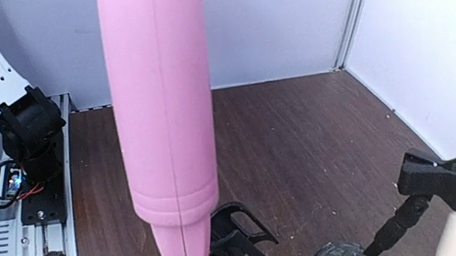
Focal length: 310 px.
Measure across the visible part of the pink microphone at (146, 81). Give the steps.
Physical span: about 3.0 cm
Endpoints: (110, 84), (208, 76)
Apparent span = sqrt((208 - 110)^2 + (84 - 76)^2) = 98 px
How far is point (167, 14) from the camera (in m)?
0.083
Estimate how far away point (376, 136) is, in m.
0.575
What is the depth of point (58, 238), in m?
0.374
